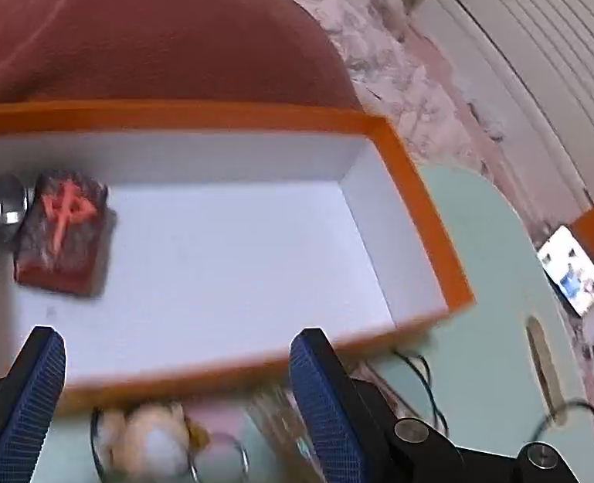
Query: Checking: how far is the spot at column 157, row 236 from my camera right now? In centimeters, please.
Result: 25 cm.
Query: Is the spot at column 524, row 346 more than 50 cm from where the picture was taken?
Result: No.
Query: Compare the depth of the spot at column 480, row 262 and the spot at column 123, row 21; which is closer to the camera?
Result: The spot at column 123, row 21.
Query: I wonder if the spot at column 6, row 396 is further away from the camera than the spot at column 70, row 236.
Result: No.
Query: The spot at column 480, row 262 to the spot at column 524, row 346, how far? In centimeters, please.
Result: 8 cm.
Query: How far is the spot at column 123, row 21 located from the spot at column 6, row 396? In centimeters, please.
Result: 24 cm.
